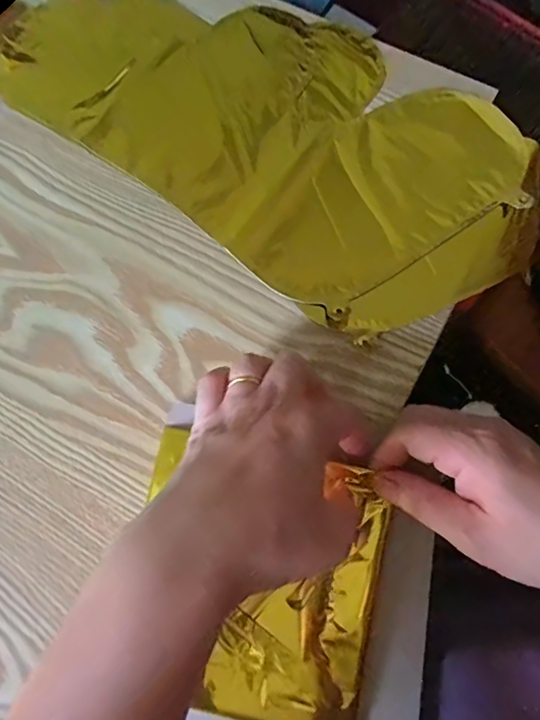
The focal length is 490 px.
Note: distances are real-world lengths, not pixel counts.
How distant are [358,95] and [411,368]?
219mm

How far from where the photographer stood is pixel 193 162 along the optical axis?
355mm

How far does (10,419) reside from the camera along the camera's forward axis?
1.020 feet

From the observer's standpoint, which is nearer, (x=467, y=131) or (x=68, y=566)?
(x=68, y=566)

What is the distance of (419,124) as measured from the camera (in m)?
0.362

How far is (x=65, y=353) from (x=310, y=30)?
1.055 ft

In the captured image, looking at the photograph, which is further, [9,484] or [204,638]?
[9,484]

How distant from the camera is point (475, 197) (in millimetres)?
348

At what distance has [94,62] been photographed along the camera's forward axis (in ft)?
1.260

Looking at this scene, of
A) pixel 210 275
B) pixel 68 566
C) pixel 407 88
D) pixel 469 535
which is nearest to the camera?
pixel 469 535

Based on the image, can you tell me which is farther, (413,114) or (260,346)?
(413,114)

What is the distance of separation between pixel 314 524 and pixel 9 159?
1.134ft

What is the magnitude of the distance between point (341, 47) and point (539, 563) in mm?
383

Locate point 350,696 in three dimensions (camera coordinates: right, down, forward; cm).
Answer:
(4.2, 17.4, 25.9)

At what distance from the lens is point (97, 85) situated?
37.9 cm

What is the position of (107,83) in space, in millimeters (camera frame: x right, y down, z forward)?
(-129, -220, 379)

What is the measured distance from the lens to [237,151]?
358mm

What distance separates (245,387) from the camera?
25.7 centimetres

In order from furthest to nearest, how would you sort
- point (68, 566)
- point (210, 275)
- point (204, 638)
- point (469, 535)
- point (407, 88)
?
1. point (407, 88)
2. point (210, 275)
3. point (68, 566)
4. point (469, 535)
5. point (204, 638)

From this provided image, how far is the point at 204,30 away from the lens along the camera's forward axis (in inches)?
15.39

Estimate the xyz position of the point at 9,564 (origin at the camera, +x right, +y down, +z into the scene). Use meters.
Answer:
(-0.151, 0.118, 0.289)

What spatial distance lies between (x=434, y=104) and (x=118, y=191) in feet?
0.802

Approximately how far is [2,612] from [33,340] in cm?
16.1
